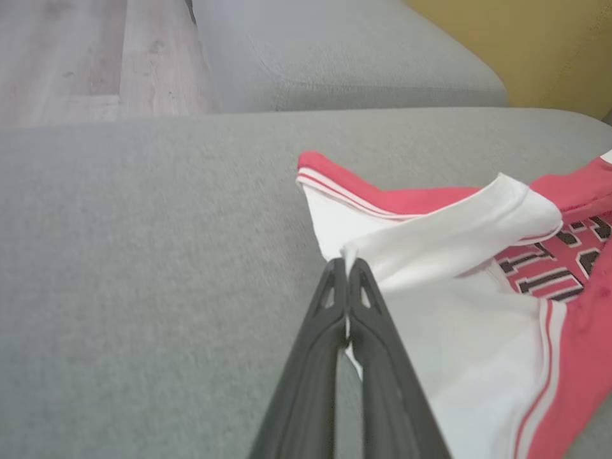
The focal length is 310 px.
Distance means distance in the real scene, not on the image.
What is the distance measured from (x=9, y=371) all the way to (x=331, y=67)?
0.511 metres

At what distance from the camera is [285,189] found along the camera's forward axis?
241 millimetres

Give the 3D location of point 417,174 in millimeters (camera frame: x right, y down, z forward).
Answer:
(101, -50, 272)

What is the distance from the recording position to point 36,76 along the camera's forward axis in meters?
1.020

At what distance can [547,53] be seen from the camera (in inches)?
23.04

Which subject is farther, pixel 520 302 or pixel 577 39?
pixel 577 39

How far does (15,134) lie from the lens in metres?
0.270

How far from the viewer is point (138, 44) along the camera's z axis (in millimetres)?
1246

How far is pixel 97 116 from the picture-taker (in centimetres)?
91.5

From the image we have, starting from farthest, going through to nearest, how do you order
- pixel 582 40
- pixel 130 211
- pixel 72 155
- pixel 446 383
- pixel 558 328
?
pixel 582 40, pixel 72 155, pixel 130 211, pixel 558 328, pixel 446 383

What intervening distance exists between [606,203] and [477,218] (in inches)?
7.29

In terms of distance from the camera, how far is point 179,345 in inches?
6.24

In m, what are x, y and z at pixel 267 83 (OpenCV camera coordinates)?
(-0.058, -0.225, 0.499)

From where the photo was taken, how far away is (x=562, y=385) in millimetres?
146

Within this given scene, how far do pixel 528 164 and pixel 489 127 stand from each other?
0.085m

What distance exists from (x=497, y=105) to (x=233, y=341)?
2.325 ft

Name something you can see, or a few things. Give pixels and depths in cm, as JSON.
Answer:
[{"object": "cushion", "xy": [550, 44], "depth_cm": 57.6}]

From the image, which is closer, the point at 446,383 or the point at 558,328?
the point at 446,383
